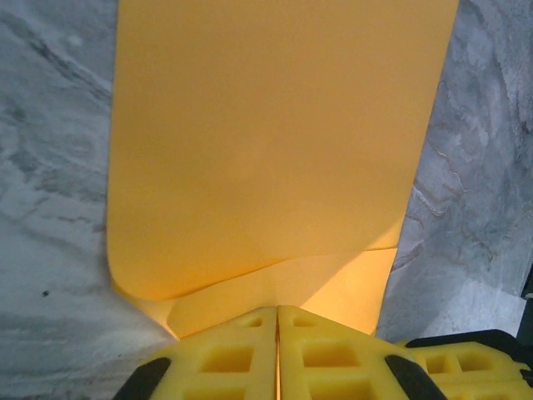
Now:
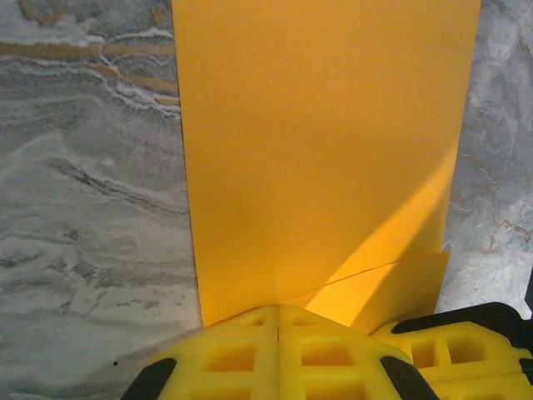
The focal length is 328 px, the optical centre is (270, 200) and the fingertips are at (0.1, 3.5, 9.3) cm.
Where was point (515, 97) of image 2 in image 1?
[487, 111]
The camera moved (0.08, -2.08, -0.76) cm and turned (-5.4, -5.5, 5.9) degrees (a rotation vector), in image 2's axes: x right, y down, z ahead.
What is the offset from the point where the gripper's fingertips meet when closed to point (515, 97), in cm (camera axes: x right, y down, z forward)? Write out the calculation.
Match in image 1: (487, 111)
Lens distortion: small
Corrected for the turn = (487, 111) rotated by (5.4, 5.5, -5.9) degrees = (531, 43)
Parallax in y = 43 - 97 = -54 px
Pixels from centre = 43 - 200 = -157 px
Depth = (focal length · move down - pixels from centre · move ahead) / parallax = (328 · (-2.08) - (-157) · (-0.76)) / (-54) = (-682.24 - 119.32) / (-54) = -801.56 / (-54) = 14.8 cm
Right of the camera ≈ 11.2 cm
Down from the camera ≈ -4.7 cm
From the fingertips = (right, down, depth) - fingertips = (11.2, -4.7, 14.8) - (0.1, 3.5, 9.3) = (11.1, -8.2, 5.5) cm
If I closed now, would that point be between the fingertips? no
